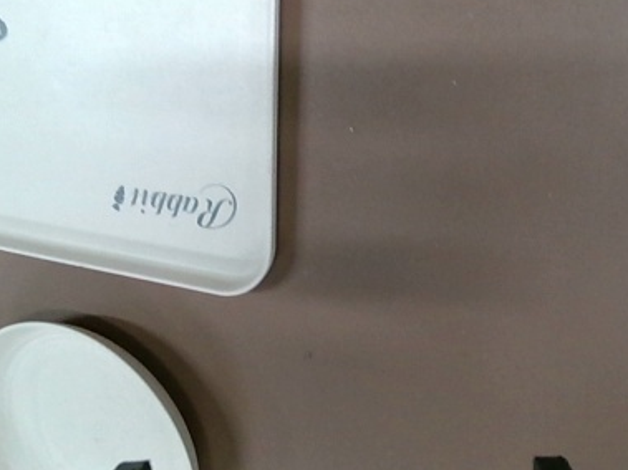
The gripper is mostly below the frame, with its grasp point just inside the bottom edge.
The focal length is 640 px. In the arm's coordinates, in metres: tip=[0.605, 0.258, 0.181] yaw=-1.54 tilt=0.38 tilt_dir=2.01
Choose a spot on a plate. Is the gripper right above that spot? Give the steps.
Plate: pixel (70, 450)
Spot straight below the gripper: (485, 264)
Error right in the picture: about -0.305 m
Error up in the picture: about -0.177 m
Picture right, in the arm's axes = (cos(yaw), sin(yaw)) = (cos(-1.54), sin(-1.54)) = (0.031, -1.000)
Picture up, in the arm's axes = (-sin(yaw), cos(yaw)) = (1.000, 0.031)
Move = error right * picture right + error up * picture up = -0.305 * (0.031, -1.000) + (-0.177) * (1.000, 0.031) = (-0.186, 0.300) m
Goal = tip + move = (0.605, 0.258) + (-0.186, 0.300) = (0.419, 0.558) m
Length of the move = sqrt((-0.186)^2 + 0.300^2) = 0.353 m
Lined up (within 0.02 m)? 0.353 >= 0.02, so no
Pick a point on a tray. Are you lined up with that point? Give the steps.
Tray: pixel (70, 68)
Spot straight below the gripper: (485, 264)
Error right in the picture: about -0.250 m
Error up in the picture: about 0.099 m
Picture right, in the arm's axes = (cos(yaw), sin(yaw)) = (cos(-1.54), sin(-1.54)) = (0.031, -1.000)
Picture up, in the arm's axes = (-sin(yaw), cos(yaw)) = (1.000, 0.031)
Move = error right * picture right + error up * picture up = -0.250 * (0.031, -1.000) + 0.099 * (1.000, 0.031) = (0.091, 0.253) m
Goal = tip + move = (0.605, 0.258) + (0.091, 0.253) = (0.696, 0.511) m
Length of the move = sqrt(0.091^2 + 0.253^2) = 0.269 m
Lined up (within 0.02 m)? 0.269 >= 0.02, so no
